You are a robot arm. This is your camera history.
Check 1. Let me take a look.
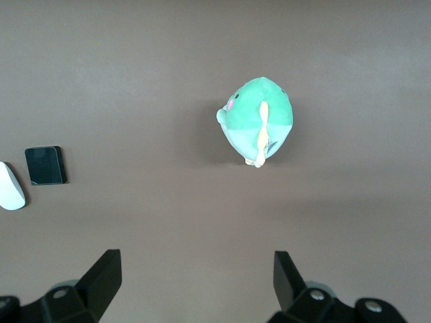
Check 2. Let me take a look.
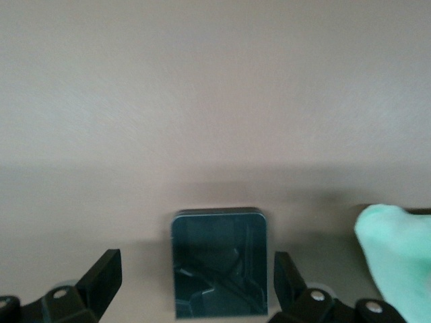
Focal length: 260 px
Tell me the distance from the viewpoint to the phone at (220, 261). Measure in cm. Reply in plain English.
The distance from the camera to the phone at (220, 261) is 20.0 centimeters.

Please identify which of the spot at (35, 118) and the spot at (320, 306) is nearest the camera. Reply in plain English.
Of the spot at (35, 118) and the spot at (320, 306), the camera is closer to the spot at (320, 306).

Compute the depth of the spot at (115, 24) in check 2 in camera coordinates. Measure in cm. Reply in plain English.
Judging by eye, the spot at (115, 24) in check 2 is 19.6 centimeters from the camera.

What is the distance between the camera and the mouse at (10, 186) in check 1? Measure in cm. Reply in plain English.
The mouse at (10, 186) in check 1 lies at roughly 58.3 centimeters from the camera.

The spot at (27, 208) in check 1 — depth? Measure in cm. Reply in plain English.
The distance between the camera and the spot at (27, 208) in check 1 comes out to 60.5 centimeters.

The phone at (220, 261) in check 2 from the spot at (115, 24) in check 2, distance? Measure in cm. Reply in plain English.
The real-world distance between the phone at (220, 261) in check 2 and the spot at (115, 24) in check 2 is approximately 19.8 centimeters.

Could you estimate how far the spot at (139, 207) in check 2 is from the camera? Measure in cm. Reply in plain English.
In camera coordinates, the spot at (139, 207) in check 2 has a depth of 20.6 centimeters.

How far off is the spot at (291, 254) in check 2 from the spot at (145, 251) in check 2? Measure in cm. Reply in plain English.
The 3D distance between the spot at (145, 251) in check 2 and the spot at (291, 254) in check 2 comes to 11.8 centimeters.

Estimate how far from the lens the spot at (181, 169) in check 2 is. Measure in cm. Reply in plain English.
The depth of the spot at (181, 169) in check 2 is 20.5 centimeters.

